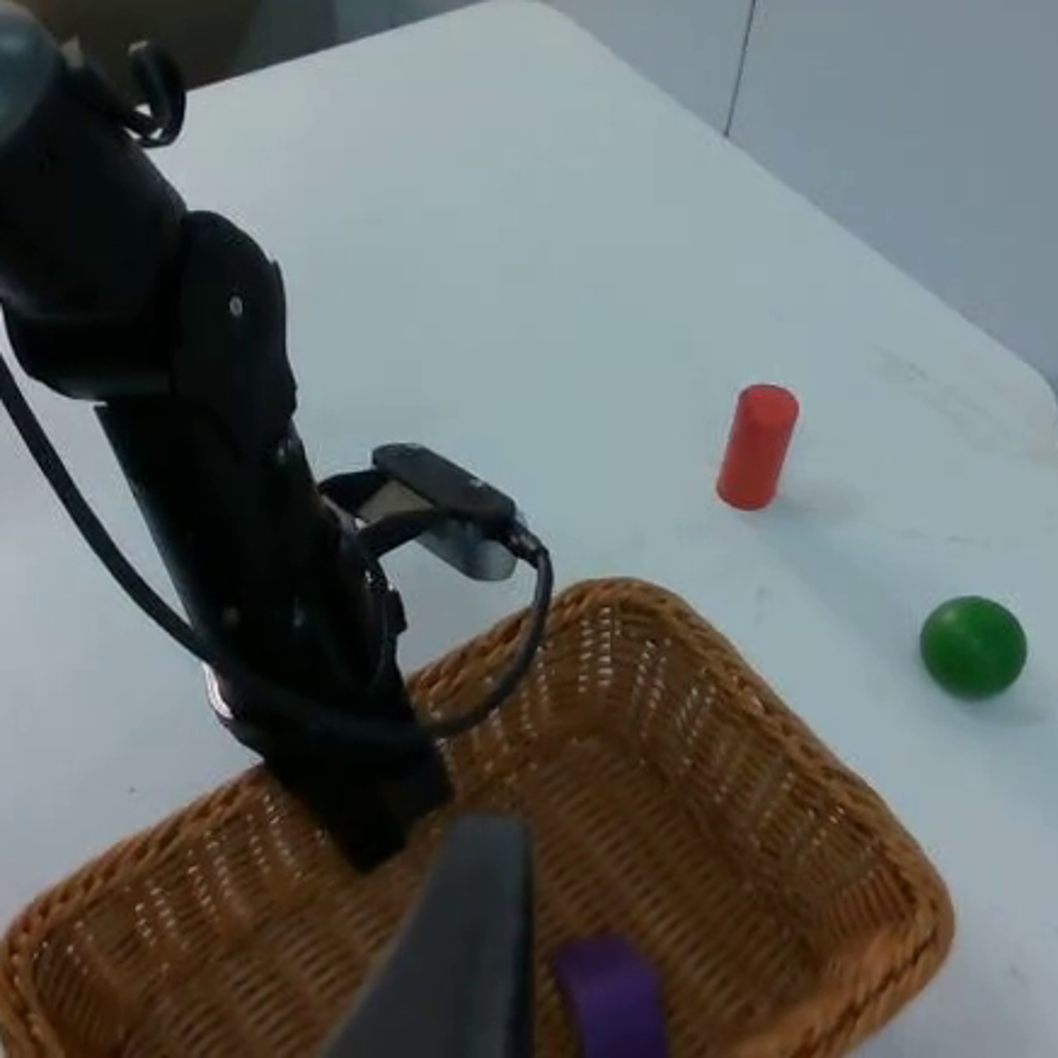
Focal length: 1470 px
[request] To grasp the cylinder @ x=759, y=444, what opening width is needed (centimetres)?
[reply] About 2.9 centimetres, judging by the image.
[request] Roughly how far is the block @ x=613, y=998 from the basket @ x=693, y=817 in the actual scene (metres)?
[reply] 0.106 metres or so.
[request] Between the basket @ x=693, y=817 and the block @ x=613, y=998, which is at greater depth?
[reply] Probably the basket.
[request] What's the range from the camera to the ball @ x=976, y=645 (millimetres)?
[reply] Approximately 645 millimetres.
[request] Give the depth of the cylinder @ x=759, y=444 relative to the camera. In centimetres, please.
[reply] The cylinder @ x=759, y=444 sits about 70.8 centimetres away.
